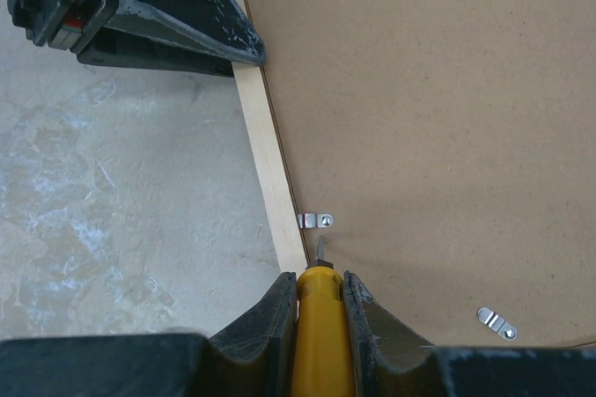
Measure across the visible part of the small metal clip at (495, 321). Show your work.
Physical span ≈ 2.3 cm
Endpoints: (479, 310), (516, 337)
Span in pixels = √((516 - 479)² + (337 - 310)²) = 46 px
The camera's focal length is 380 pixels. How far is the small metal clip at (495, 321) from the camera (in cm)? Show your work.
Distance = focal length · physical span / span in pixels = 380 · 2.3 / 46 = 19.0 cm
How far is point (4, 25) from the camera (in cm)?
24.2
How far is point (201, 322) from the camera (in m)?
0.22
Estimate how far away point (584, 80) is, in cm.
20.2
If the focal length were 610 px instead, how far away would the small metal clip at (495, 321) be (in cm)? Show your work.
Distance = focal length · physical span / span in pixels = 610 · 2.3 / 46 = 30.5 cm
